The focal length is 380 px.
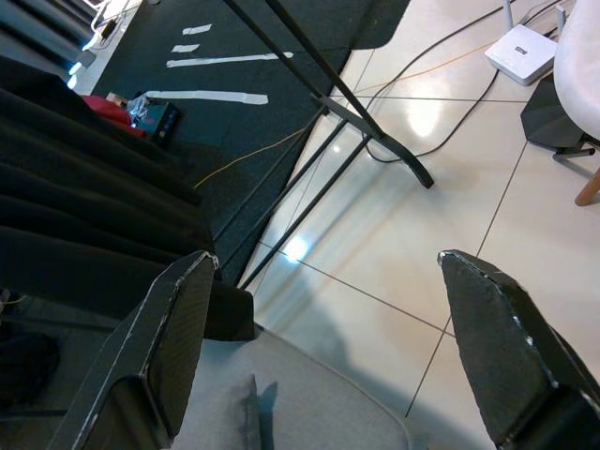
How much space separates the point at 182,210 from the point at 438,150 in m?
0.652

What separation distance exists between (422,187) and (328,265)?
0.329 metres

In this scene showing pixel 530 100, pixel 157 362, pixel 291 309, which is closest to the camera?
pixel 157 362

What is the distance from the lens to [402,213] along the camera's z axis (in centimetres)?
99.2

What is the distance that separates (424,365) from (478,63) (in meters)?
0.775

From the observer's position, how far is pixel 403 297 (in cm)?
90.7

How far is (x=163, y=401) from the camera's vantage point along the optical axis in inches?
2.85

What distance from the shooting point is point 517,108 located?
0.910 m

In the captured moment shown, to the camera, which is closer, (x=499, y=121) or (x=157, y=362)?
(x=157, y=362)

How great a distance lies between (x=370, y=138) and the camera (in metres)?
1.044

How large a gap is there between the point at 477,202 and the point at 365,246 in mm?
297

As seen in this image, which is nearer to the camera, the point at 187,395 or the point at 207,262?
the point at 187,395

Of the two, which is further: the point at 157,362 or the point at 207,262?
the point at 207,262

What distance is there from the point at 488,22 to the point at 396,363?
0.926 meters

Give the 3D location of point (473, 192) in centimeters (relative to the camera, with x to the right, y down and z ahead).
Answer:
(40.3, -7.3, 89.9)

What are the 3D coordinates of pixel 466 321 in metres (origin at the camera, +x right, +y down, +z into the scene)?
(0.041, 0.024, 0.095)

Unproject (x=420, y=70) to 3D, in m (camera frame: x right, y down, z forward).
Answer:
(0.348, -0.449, 1.127)

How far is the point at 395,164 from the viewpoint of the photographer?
1.063 metres

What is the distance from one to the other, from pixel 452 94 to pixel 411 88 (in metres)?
0.139

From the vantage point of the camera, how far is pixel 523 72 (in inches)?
34.89

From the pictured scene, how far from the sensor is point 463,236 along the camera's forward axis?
0.877 m

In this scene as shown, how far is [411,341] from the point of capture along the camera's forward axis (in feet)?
2.823

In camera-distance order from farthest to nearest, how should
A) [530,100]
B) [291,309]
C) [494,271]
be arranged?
[291,309] > [530,100] > [494,271]
